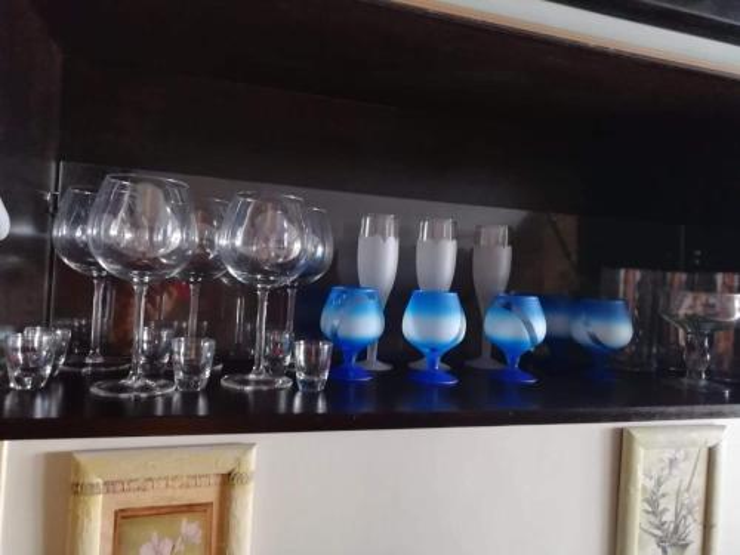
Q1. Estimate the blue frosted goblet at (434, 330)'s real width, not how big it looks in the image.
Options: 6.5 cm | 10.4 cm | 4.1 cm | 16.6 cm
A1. 6.5 cm

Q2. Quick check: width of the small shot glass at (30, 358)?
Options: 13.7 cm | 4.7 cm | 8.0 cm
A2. 4.7 cm

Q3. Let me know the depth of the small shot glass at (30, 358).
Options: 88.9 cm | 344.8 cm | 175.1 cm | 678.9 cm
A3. 88.9 cm

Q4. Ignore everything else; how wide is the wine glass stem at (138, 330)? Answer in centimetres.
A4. 0.9 cm

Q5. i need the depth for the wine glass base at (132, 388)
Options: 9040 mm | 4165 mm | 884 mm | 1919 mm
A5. 884 mm

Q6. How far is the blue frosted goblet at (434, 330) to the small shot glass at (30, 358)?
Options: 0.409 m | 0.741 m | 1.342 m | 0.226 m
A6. 0.409 m

